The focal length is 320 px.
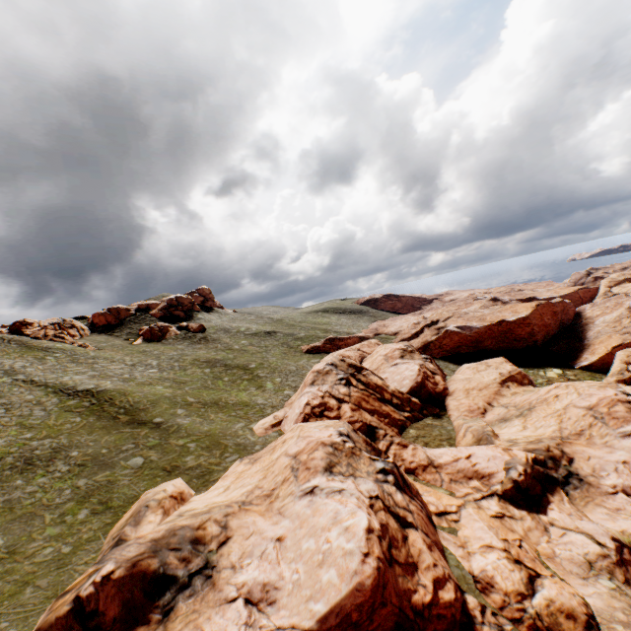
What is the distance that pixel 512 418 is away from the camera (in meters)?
34.3

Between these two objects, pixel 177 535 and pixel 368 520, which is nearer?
pixel 368 520

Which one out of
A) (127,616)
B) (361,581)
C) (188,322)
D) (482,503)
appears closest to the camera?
(361,581)

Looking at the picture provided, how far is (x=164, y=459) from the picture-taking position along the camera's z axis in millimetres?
27609

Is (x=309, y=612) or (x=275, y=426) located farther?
(x=275, y=426)

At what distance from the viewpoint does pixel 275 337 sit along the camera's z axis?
71.2m

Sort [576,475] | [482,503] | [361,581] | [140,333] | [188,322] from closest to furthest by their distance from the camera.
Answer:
[361,581] < [482,503] < [576,475] < [140,333] < [188,322]

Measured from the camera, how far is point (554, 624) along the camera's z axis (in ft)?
51.3

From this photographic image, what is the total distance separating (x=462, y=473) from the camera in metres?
26.5

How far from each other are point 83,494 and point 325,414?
20.4 metres

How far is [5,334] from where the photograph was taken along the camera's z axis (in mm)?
51688

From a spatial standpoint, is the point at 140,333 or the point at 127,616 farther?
the point at 140,333

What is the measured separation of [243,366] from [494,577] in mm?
42067

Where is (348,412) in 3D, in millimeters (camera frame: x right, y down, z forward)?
(3353, 9860, 32031)

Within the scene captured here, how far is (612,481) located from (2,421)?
2069 inches

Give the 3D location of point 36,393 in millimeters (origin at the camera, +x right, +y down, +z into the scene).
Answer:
(-30871, 8688, 34969)

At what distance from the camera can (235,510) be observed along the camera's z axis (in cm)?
1947

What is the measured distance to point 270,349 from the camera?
210 ft

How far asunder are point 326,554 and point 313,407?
56.9ft

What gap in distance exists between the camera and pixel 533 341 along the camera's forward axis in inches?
2509

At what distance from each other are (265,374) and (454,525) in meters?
33.3

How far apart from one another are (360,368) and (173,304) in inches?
2110

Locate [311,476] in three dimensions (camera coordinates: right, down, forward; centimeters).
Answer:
(-28, 1005, 1967)
